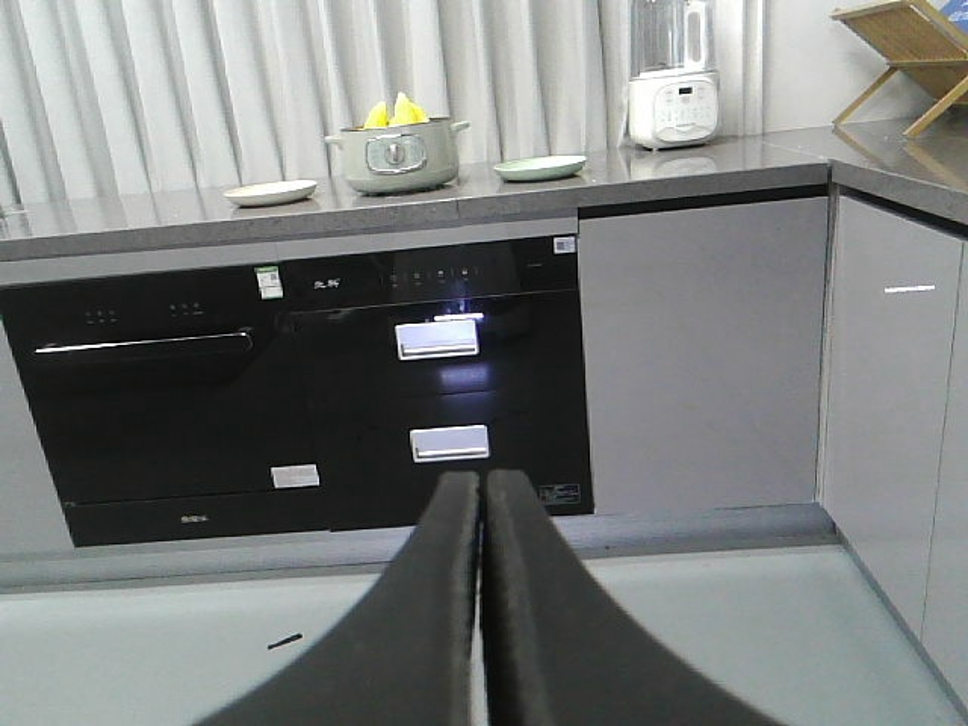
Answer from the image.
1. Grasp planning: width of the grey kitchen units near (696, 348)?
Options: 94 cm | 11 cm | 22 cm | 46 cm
46 cm
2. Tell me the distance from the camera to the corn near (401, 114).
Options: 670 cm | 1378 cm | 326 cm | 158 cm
158 cm
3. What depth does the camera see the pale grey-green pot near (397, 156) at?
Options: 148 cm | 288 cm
148 cm
